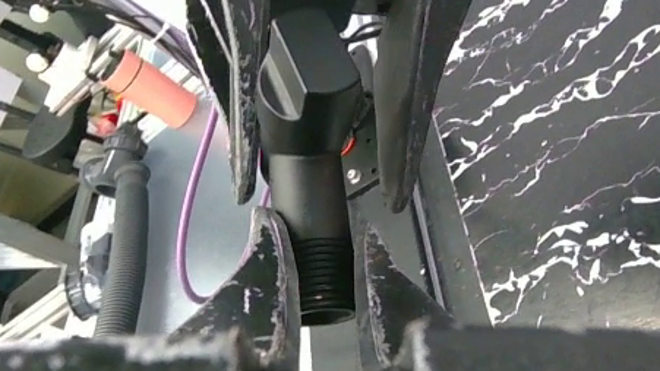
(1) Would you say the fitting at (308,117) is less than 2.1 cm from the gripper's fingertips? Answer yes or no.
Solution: No
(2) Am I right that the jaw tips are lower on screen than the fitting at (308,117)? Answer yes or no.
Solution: Yes
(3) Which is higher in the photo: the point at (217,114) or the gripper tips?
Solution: The point at (217,114)
